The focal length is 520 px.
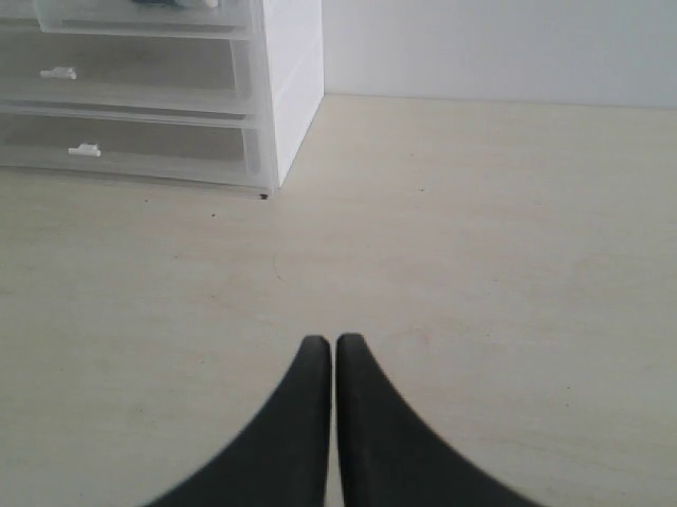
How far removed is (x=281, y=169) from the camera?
19.49 inches

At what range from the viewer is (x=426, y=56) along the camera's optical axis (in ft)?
2.056

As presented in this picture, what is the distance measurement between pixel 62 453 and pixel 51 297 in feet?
0.446

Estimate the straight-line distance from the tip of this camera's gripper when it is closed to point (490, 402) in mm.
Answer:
217

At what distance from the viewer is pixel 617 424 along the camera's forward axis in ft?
0.965

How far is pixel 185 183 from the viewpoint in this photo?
50.7 cm

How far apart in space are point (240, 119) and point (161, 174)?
10.9 centimetres

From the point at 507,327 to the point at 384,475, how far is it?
1.012ft

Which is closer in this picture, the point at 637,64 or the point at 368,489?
the point at 368,489

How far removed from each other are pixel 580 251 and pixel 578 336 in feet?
0.308

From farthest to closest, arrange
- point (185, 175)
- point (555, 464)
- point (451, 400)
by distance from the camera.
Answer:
point (185, 175) → point (451, 400) → point (555, 464)

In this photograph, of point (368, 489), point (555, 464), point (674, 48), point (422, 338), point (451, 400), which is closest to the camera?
point (368, 489)

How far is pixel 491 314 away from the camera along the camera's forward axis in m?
0.363

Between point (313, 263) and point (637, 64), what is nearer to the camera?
point (313, 263)

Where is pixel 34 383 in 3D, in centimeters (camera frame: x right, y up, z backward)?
(-18.5, -9.3, -32.2)

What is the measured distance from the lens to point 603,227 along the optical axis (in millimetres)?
441

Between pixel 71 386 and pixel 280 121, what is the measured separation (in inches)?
10.69

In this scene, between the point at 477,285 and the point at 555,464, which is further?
the point at 477,285

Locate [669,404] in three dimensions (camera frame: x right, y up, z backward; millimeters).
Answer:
(192, -100, -304)

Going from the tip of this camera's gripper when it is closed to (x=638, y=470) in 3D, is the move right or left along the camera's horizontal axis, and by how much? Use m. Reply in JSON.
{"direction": "right", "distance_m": 0.157}

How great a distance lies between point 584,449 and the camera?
28.2cm

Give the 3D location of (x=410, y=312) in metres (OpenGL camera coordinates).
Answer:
(0.052, -0.056, -0.365)

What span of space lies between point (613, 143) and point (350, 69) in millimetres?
311

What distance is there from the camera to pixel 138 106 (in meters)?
0.460

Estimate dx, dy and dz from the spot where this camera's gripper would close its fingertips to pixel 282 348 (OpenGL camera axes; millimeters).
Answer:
(-35, -44, -220)

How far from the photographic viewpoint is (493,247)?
0.421 m

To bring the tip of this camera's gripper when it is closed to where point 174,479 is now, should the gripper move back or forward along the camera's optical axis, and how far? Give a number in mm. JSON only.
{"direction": "forward", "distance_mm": 152}
